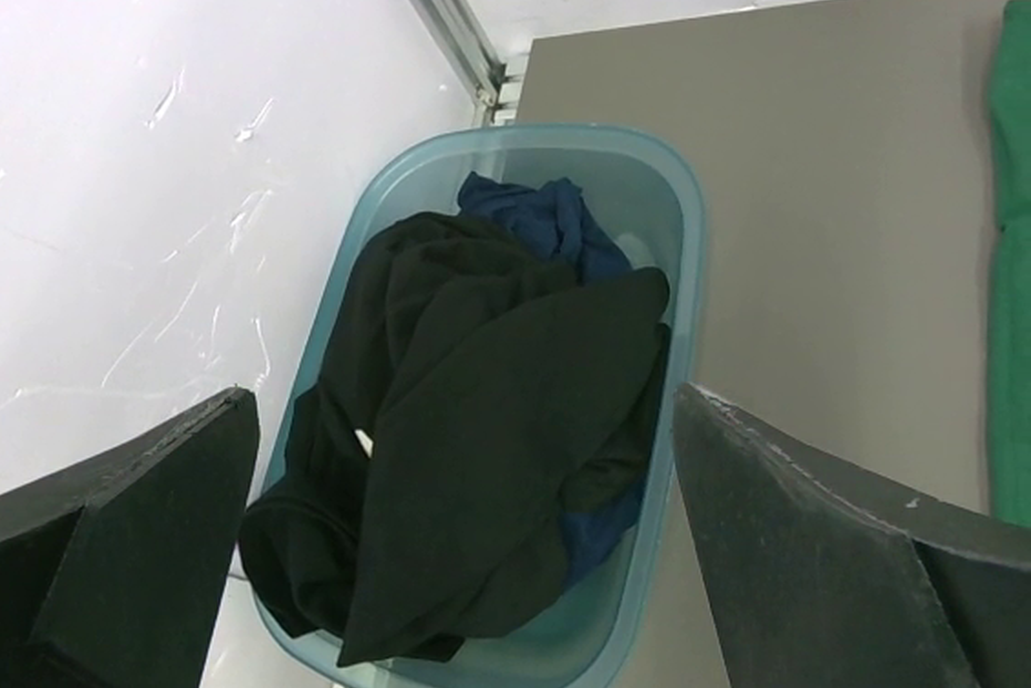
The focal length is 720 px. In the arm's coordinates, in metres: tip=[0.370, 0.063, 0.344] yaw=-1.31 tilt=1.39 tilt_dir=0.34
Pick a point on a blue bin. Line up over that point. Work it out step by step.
Blue bin: at (526, 681)
Spot straight below the gripper: (685, 590)
Offset right in the picture ≈ -0.086 m
Offset up in the picture ≈ -0.047 m
Picture right, in the arm's axes = (cos(yaw), sin(yaw)) = (cos(-1.31), sin(-1.31)) = (0.258, -0.966)
Picture up, in the arm's axes = (-sin(yaw), cos(yaw)) = (0.966, 0.258)
Move = offset right * picture right + offset up * picture up = -0.086 * (0.258, -0.966) + (-0.047) * (0.966, 0.258) = (-0.068, 0.071) m
Target = tip + move = (0.370, 0.063) + (-0.068, 0.071) = (0.302, 0.134) m
Length of the move = sqrt((-0.068)^2 + 0.071^2) = 0.098 m
Lined up already (within 0.02 m)? 0.098 >= 0.02, so no
